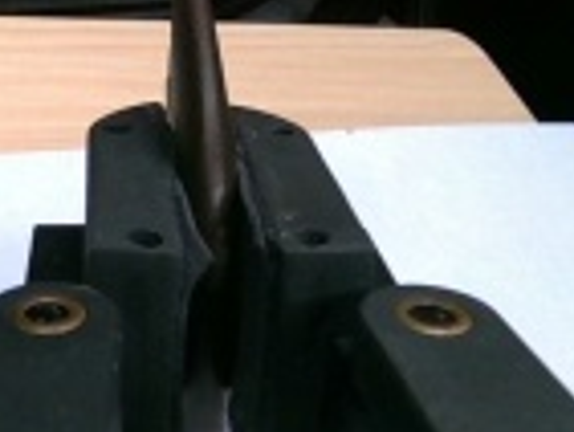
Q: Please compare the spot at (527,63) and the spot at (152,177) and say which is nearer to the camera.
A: Going with the spot at (152,177).
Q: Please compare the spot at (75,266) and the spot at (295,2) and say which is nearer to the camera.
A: Going with the spot at (75,266).
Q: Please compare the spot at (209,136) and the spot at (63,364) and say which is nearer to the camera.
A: Going with the spot at (63,364).
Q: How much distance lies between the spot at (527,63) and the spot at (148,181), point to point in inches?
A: Estimated: 52.5 inches.
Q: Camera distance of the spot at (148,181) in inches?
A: The camera is 3.7 inches from the spot at (148,181).
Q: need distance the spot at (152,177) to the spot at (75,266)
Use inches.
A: Roughly 0.5 inches in a straight line.
